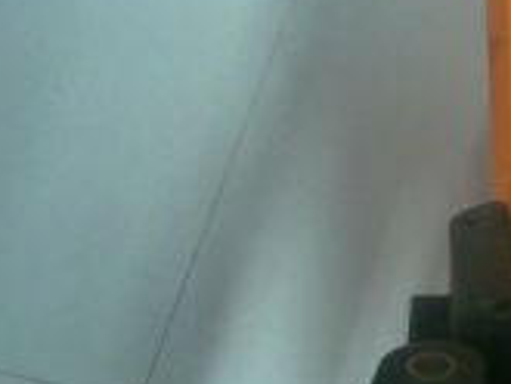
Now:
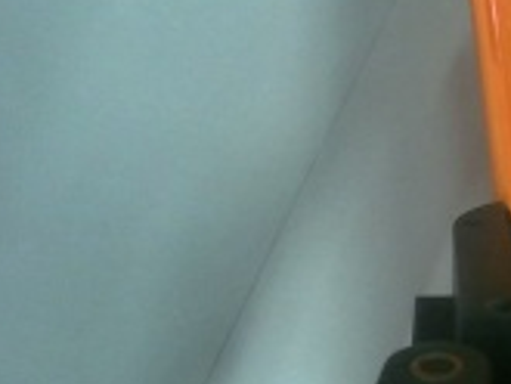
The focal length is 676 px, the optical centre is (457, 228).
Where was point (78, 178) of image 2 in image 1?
[63, 50]
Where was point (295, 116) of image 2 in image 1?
out of view
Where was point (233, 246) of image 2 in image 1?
[211, 110]
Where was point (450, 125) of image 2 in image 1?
out of view
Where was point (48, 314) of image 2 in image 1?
[48, 175]
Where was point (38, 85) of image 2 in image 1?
out of view
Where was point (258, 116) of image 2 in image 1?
out of view
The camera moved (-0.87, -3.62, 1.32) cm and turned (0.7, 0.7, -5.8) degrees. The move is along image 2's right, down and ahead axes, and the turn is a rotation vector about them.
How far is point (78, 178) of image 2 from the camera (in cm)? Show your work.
In image 1: (63, 50)
Lens distortion: small
Corrected for the turn = (63, 50) rotated by (-0.7, -0.7, 5.8) degrees = (73, 18)
Parallax in y = 18 - 178 = -160 px
Pixels from centre = 18 - 228 = -210 px
Depth = (focal length * move down - pixels from centre * move ahead) / parallax = (676 * (-3.62) - (-210) * 1.32) / (-160) = (-2447.12 - (-277.2)) / (-160) = -2169.92 / (-160) = 13.6 cm
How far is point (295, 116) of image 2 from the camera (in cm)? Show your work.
In image 1: out of view, so can't triangulate
Depth ≈ 15.1 cm
